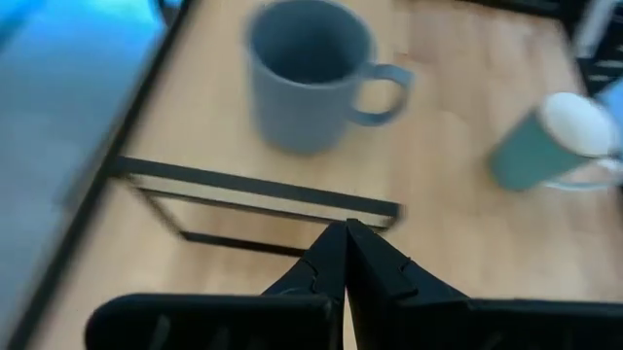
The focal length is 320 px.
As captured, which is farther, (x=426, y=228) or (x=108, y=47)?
(x=108, y=47)

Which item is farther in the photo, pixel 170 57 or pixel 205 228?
pixel 170 57

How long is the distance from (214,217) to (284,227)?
0.086m

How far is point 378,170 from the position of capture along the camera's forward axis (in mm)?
442

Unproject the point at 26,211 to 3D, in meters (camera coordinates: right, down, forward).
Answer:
(-1.104, 0.126, 1.196)

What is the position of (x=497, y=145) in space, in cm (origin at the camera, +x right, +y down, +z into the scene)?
(27.3, -4.9, 46.5)

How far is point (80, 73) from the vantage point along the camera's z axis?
4.960 ft

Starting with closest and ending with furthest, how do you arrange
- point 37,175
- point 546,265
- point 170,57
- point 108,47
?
point 546,265, point 170,57, point 37,175, point 108,47

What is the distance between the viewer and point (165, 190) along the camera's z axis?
0.789ft

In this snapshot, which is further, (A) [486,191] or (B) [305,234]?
(A) [486,191]

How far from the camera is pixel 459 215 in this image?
429 millimetres

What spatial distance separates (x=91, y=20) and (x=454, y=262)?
2099mm

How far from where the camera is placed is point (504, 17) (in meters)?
0.643

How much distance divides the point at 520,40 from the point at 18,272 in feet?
5.397

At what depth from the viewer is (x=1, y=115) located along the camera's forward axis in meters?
1.361

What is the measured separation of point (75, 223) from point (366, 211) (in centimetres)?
33.3

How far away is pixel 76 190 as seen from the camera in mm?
371

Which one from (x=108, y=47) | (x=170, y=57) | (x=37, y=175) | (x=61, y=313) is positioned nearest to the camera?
(x=61, y=313)

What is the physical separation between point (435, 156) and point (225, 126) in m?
0.309

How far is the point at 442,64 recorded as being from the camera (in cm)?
55.7

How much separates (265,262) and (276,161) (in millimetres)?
135

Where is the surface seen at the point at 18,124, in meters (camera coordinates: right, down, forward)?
(-1.282, -0.232, 1.350)

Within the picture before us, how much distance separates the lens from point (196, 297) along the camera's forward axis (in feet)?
0.114
